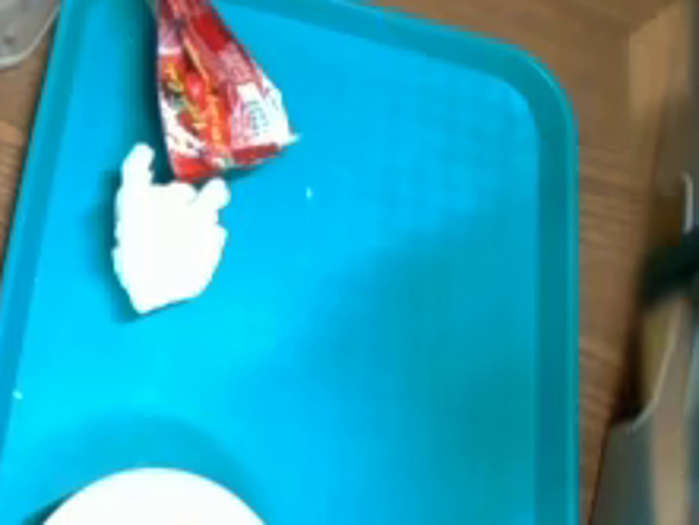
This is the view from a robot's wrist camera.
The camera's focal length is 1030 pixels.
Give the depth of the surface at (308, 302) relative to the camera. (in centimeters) 53.6 cm
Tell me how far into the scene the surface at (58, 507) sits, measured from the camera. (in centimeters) 45.6 cm
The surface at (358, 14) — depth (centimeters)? 58.7 cm
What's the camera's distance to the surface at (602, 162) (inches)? 25.4 in
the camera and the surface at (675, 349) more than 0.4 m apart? yes
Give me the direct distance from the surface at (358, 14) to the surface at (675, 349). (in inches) 9.8 in
